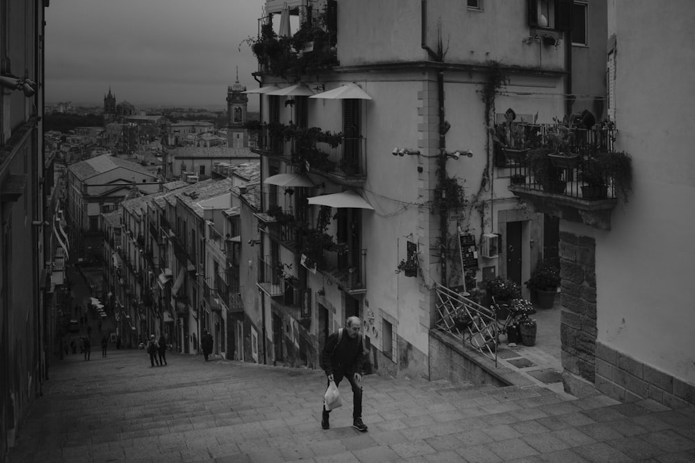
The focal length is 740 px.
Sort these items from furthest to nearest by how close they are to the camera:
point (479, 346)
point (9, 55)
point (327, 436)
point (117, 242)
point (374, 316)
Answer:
point (117, 242) → point (374, 316) → point (479, 346) → point (9, 55) → point (327, 436)

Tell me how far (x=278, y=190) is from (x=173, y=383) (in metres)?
7.85

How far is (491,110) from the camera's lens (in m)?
17.5

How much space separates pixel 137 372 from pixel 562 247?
2140cm

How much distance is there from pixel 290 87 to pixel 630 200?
14515 mm

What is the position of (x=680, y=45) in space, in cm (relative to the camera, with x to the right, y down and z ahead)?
(411, -230, 917)

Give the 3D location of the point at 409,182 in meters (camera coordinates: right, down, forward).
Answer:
(1.44, -1.14, 17.25)

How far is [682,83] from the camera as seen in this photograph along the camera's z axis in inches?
361

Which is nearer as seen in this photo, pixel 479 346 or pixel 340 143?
pixel 479 346

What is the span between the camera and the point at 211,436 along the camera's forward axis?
33.3ft

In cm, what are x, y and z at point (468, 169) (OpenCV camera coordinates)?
(279, -144, 1720)

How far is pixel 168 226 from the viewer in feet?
152

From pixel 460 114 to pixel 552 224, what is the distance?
15.4ft

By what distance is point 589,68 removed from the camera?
19578mm

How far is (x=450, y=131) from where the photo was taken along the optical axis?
16859mm

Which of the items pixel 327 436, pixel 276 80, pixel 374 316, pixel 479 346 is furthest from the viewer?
pixel 276 80

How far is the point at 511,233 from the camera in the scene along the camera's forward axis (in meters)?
18.9

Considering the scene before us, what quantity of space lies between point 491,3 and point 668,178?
925 cm

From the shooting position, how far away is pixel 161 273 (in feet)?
161

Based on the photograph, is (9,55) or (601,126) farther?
(9,55)

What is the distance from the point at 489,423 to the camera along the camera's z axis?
30.5ft

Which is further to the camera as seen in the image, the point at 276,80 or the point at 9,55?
the point at 276,80

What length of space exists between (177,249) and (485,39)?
96.1ft
